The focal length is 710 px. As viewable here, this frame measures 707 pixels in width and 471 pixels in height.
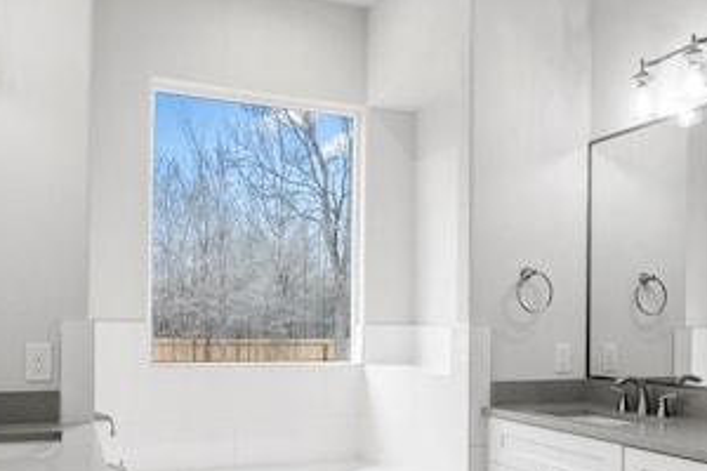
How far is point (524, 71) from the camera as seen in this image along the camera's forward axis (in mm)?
3074

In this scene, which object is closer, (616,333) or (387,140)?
(616,333)

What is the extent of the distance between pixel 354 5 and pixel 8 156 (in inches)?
87.4

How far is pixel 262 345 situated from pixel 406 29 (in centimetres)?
170

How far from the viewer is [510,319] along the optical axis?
2925mm

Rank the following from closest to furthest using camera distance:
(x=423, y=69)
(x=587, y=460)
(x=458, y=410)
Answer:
(x=587, y=460)
(x=458, y=410)
(x=423, y=69)

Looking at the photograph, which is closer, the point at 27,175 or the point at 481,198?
the point at 27,175

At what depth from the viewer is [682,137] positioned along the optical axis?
2.76 meters

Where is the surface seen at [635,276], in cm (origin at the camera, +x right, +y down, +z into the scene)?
(113, 18, 287)

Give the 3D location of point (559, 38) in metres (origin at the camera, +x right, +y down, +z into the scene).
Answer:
(0.87, -0.81, 3.17)

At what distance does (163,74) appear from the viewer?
353 cm

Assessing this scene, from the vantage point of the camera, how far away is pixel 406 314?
3780 millimetres

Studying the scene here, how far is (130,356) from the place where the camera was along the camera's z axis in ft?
10.9

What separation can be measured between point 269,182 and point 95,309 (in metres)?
1.12

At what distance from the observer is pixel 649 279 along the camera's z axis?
281cm

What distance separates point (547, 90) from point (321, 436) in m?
2.01

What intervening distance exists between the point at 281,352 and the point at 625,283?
1.73m

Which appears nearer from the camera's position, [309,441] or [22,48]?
[22,48]

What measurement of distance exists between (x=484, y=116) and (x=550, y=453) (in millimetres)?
1348

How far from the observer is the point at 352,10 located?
395 centimetres

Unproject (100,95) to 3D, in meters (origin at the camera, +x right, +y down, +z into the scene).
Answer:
(-1.17, -0.63, 3.39)

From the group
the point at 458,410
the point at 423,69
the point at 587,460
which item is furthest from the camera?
the point at 423,69

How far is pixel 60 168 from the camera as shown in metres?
2.29
